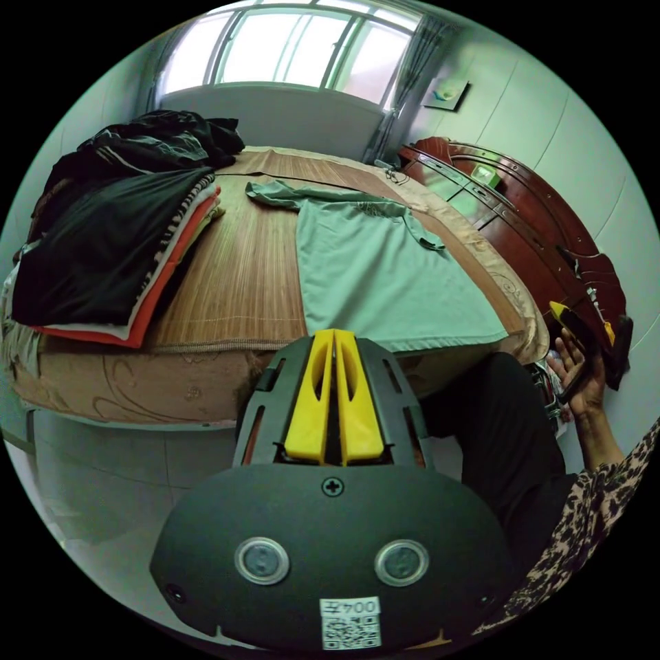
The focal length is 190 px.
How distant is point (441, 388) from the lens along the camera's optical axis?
1.646 feet

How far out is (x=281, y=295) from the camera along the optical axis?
12.18 inches

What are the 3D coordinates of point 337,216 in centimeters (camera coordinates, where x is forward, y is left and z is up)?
(54.6, -1.1, 37.5)

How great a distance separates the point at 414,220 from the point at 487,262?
1.505 feet

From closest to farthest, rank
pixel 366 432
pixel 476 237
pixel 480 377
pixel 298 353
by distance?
1. pixel 366 432
2. pixel 298 353
3. pixel 480 377
4. pixel 476 237

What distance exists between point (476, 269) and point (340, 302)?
755mm

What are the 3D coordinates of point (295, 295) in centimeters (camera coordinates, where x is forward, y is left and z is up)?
(31.9, 6.6, 6.6)

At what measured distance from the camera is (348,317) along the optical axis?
1.034 feet

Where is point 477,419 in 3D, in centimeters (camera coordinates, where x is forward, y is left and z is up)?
(36.8, -34.7, -20.3)

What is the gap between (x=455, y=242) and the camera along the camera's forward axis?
2.633 feet

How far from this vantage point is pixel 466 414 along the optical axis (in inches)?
16.57

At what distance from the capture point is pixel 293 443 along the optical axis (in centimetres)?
6.3

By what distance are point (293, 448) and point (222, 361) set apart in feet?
0.732

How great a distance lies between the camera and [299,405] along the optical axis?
76mm

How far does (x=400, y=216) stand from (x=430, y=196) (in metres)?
0.749

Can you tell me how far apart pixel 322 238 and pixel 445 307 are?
34.7cm

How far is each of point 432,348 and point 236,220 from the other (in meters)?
0.538

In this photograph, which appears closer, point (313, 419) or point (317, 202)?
point (313, 419)

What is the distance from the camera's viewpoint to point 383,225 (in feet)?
1.926

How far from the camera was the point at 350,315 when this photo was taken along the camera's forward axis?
12.60 inches

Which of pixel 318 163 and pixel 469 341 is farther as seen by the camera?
pixel 318 163

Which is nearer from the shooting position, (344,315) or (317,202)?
(344,315)

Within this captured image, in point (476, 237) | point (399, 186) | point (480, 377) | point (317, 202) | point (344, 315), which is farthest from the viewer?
point (399, 186)
